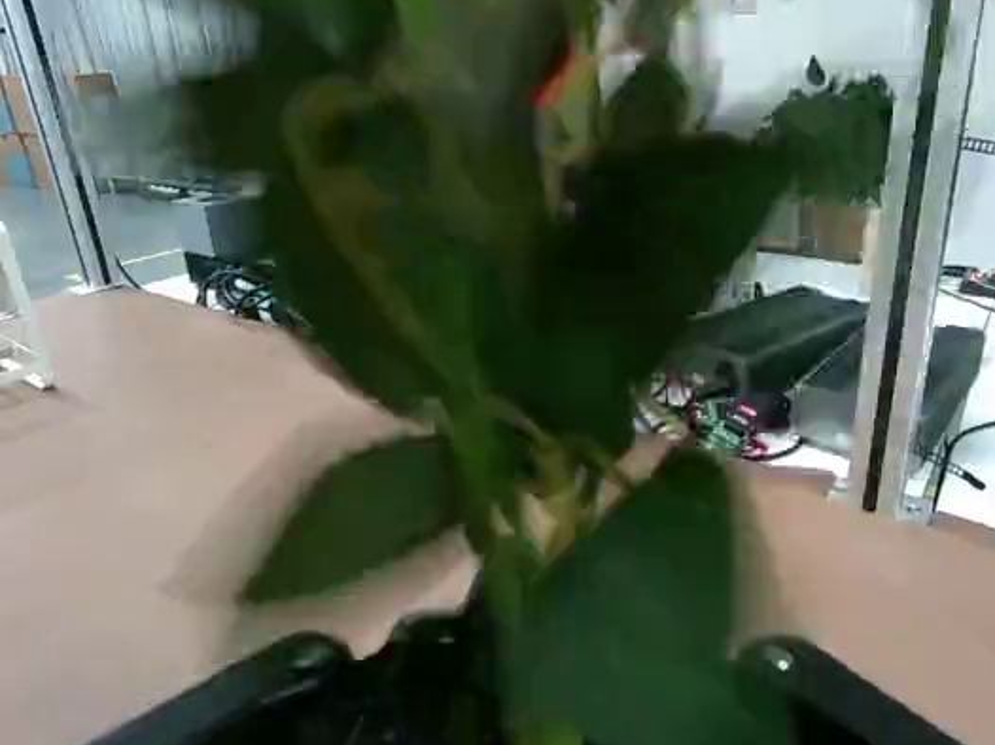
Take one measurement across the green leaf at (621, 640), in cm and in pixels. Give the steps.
Physical size: about 3.1 cm
Opposite edges: (512, 668), (730, 614)
Size in the image = sqrt((730 - 512)^2 + (668 - 614)^2) = 225 px
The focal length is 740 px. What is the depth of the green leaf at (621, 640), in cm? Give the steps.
Distance = focal length * physical size / size in the image = 740 * 3.1 / 225 = 10.2 cm
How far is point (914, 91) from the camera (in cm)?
44.6
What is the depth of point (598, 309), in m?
0.11
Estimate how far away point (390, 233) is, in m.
0.10
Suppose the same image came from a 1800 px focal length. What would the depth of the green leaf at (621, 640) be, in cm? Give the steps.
Distance = focal length * physical size / size in the image = 1800 * 3.1 / 225 = 24.8 cm
